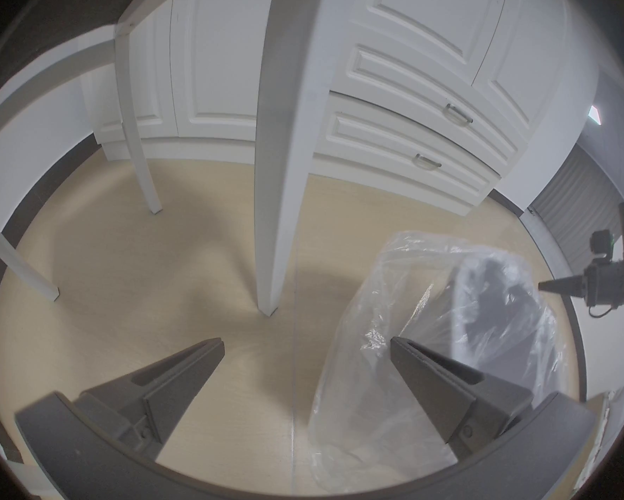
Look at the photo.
**what depth is the spot at pixel 306,404 at
Give it in mm.**
217mm

**Find which of the spot at pixel 352,143 and the spot at pixel 362,115 lies farther from the camera.**
The spot at pixel 352,143

**Is the spot at pixel 158,166 farther from the camera than the spot at pixel 149,239, or is it the other way around?**
The spot at pixel 158,166

**how much deeper in the frame is the spot at pixel 386,94 than the spot at pixel 149,235
Give it in mm.**
50mm

